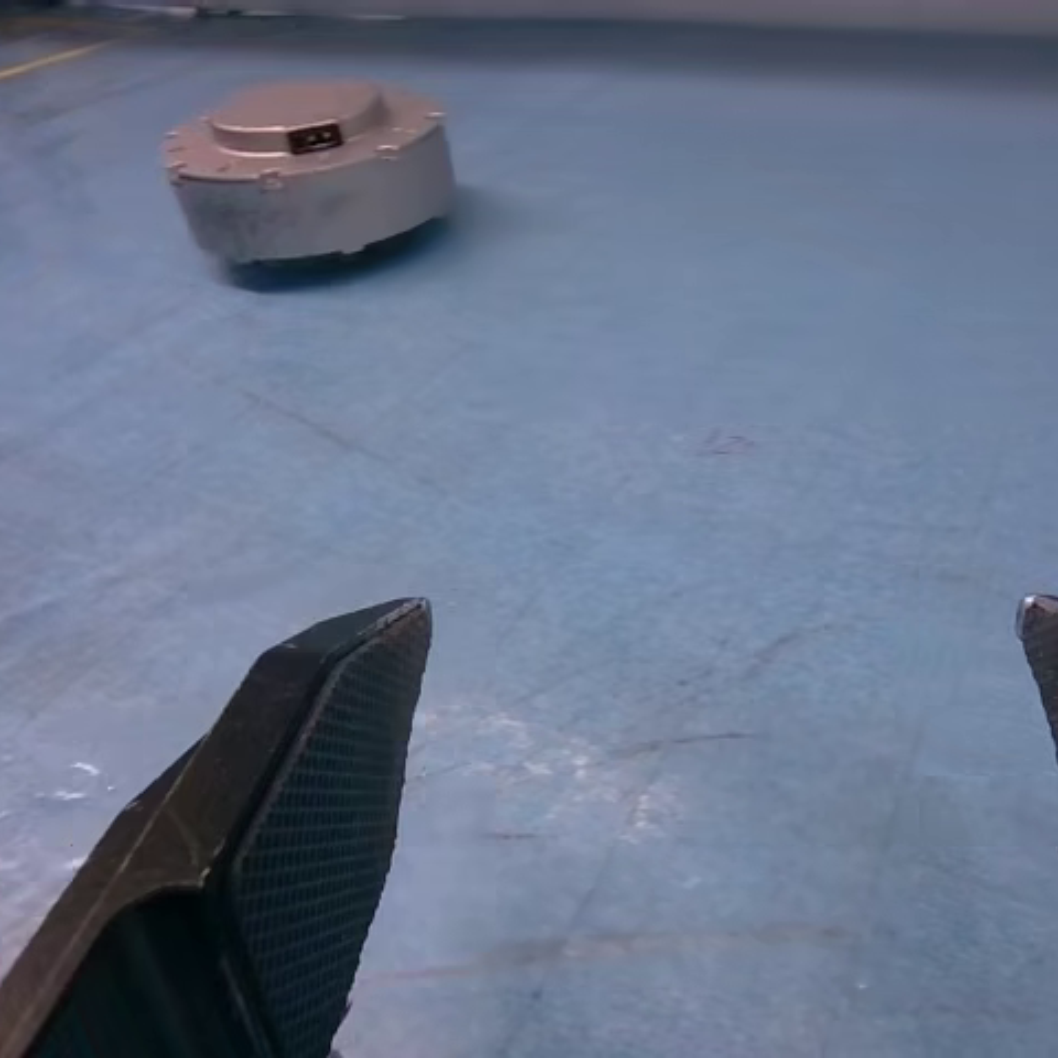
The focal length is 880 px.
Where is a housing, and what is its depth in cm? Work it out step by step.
Location: (311, 173)
Edge pixels: (170, 183), (449, 155)
Size in the image = sqrt((449 - 170)**2 + (183 - 155)**2) = 280 px
Real size ~ 9.5 cm
Depth = focal length * real size / size in the image = 880 * 9.5 / 280 = 29.9 cm
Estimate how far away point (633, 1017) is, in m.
0.12
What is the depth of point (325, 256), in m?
0.32
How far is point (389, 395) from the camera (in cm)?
25.4
